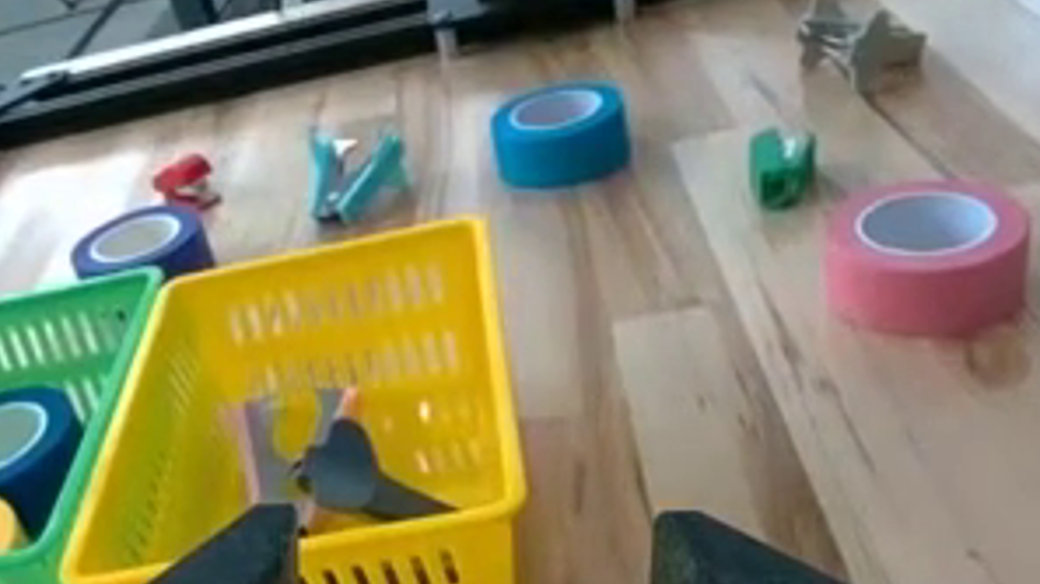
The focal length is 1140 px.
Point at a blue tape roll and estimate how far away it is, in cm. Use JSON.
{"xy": [558, 134], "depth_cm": 50.8}
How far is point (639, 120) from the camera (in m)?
0.557
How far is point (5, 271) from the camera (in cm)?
59.5
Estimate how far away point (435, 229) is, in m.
0.378
